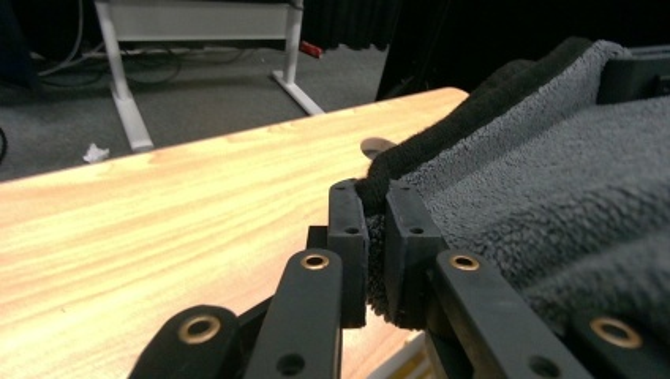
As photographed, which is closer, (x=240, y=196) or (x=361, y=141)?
(x=240, y=196)

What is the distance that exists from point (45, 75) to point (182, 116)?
1.969ft

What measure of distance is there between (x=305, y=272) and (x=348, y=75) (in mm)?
2108

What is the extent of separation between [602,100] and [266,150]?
0.269 meters

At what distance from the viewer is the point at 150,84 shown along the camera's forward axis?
150.9 cm

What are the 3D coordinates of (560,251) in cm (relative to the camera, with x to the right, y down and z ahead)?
(5.8, 1.6, 8.8)

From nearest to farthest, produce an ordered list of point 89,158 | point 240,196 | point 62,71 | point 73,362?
point 73,362 → point 240,196 → point 89,158 → point 62,71

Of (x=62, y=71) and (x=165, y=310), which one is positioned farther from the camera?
(x=62, y=71)

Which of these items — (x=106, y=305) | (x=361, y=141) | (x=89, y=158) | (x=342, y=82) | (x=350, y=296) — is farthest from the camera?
(x=342, y=82)

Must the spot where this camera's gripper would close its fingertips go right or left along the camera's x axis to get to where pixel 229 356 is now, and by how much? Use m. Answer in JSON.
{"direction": "left", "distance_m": 0.026}

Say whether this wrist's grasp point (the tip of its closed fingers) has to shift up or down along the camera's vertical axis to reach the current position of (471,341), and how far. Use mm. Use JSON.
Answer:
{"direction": "down", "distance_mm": 17}

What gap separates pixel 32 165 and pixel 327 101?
1.209m

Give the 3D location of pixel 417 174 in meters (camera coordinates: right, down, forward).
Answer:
(0.029, -0.005, 0.119)

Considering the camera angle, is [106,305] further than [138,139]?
No

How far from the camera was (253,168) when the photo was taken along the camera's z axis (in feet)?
1.062

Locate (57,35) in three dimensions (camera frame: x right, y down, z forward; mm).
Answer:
(-1144, -637, 1403)

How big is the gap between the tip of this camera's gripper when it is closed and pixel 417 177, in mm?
23

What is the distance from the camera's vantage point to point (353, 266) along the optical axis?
7.9 centimetres

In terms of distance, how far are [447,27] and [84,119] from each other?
4.554 ft

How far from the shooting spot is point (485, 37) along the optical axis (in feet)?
4.068

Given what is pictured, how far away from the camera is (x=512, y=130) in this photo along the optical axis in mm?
135

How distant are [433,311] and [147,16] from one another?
153.1 cm

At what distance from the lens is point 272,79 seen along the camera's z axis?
5.794 feet

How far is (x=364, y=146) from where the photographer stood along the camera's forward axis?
38.6 centimetres

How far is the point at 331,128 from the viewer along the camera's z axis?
39.7 cm

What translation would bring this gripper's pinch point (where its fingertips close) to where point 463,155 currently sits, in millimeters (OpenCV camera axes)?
(38, -20, 13)

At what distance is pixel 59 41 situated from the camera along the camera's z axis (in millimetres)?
1417
